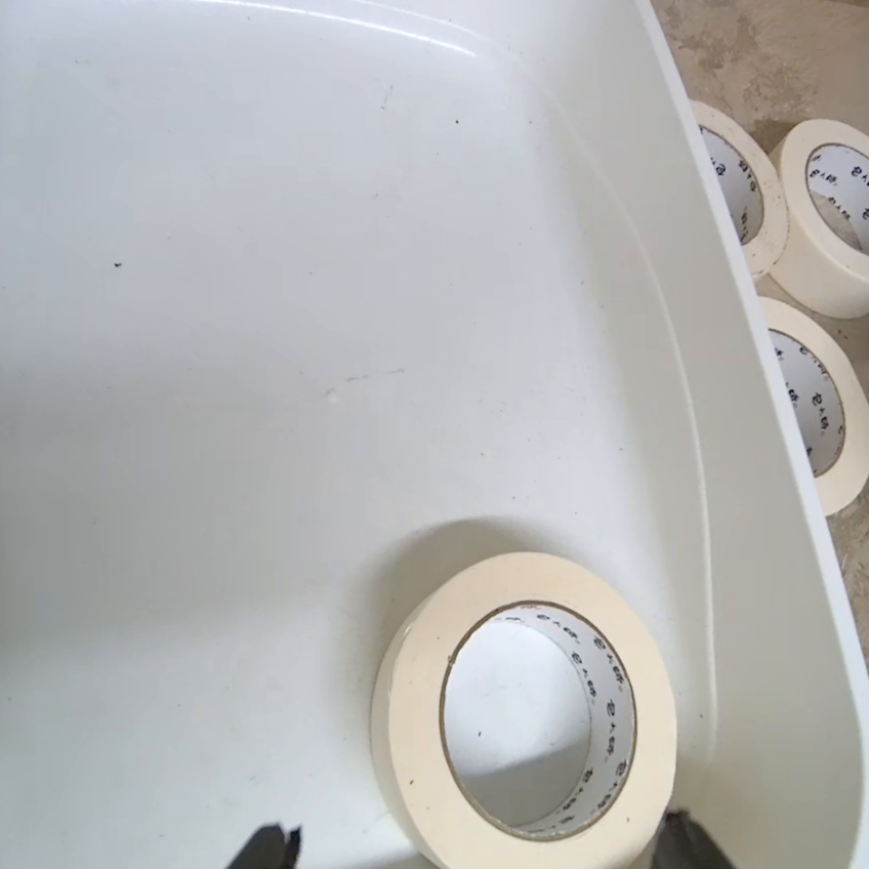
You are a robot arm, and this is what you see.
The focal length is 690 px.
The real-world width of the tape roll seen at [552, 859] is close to 4.6 in.
